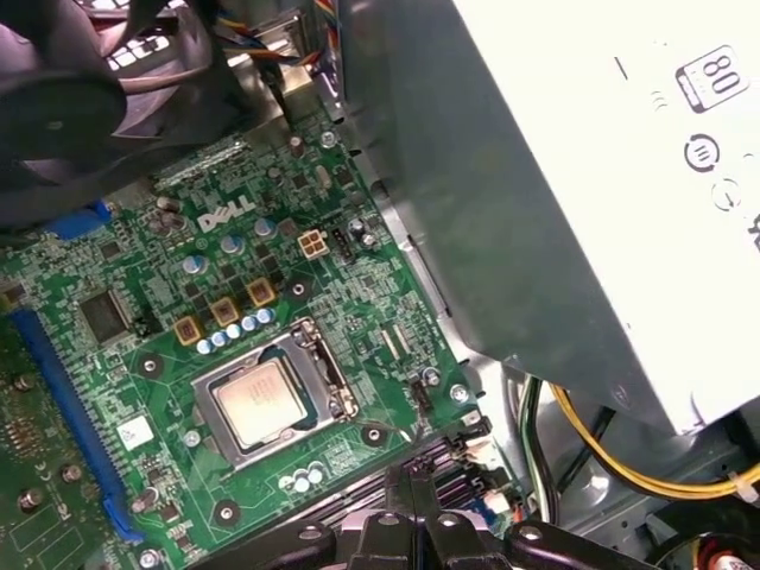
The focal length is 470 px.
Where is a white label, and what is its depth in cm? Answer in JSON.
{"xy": [135, 432], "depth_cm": 21.1}
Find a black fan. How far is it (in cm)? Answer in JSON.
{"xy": [86, 130], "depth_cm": 12.5}
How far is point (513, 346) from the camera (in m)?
0.148
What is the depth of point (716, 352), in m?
0.078
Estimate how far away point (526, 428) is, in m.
0.212
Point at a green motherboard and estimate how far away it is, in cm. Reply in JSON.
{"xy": [252, 355], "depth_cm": 20.8}
